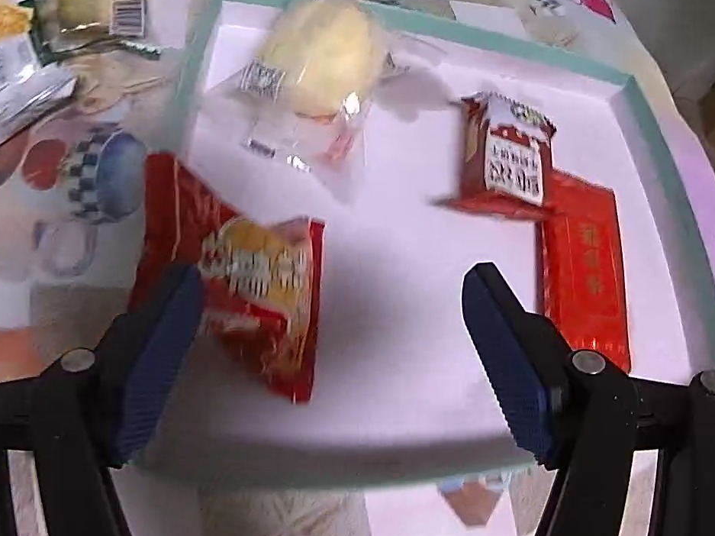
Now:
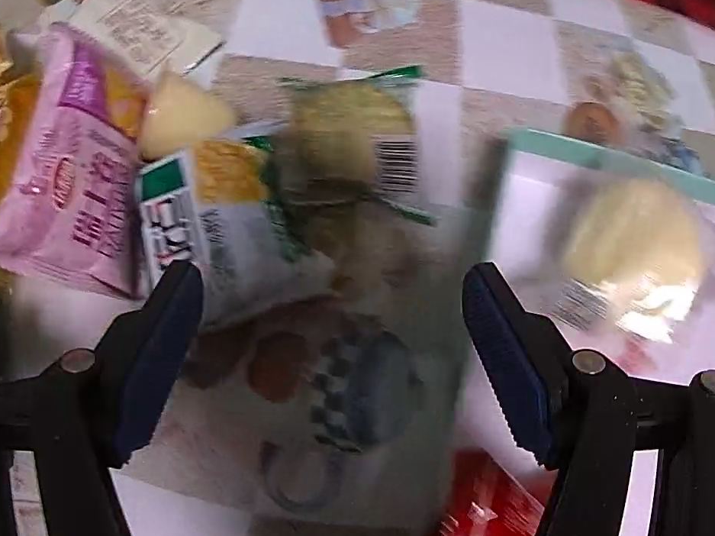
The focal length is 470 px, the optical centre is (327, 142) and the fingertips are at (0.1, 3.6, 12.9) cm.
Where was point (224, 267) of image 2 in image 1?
[0, 79]
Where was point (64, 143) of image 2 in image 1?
out of view
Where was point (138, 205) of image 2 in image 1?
out of view
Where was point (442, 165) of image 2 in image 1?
[172, 22]
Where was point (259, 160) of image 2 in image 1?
[28, 14]
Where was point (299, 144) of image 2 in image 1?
[60, 9]
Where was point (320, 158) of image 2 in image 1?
[74, 15]
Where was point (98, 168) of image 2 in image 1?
out of view
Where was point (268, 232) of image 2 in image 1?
[30, 50]
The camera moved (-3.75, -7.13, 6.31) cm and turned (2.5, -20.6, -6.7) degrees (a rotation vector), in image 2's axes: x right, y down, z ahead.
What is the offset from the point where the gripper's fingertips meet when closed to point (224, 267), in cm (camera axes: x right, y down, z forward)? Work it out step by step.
Match in image 1: (0, 79)
Lens distortion: too large to triangulate
Depth by eye ~ 14.2 cm
Right of the camera ~ -3.3 cm
Down from the camera ~ 3.9 cm
Offset = (right, down, depth) - fingertips = (-3.3, 3.9, 14.2) - (0.1, 3.6, 12.9) = (-3.4, 0.3, 1.3) cm
Between the fingers? maybe
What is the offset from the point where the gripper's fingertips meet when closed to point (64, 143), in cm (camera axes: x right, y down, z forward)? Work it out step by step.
Match in image 1: out of view, so can't triangulate
Depth by eye ~ 14.0 cm
Right of the camera ~ -8.8 cm
Down from the camera ~ 0.1 cm
Offset = (right, down, depth) - fingertips = (-8.8, 0.1, 14.0) - (0.1, 3.6, 12.9) = (-8.9, -3.5, 1.1) cm
Between the fingers? no
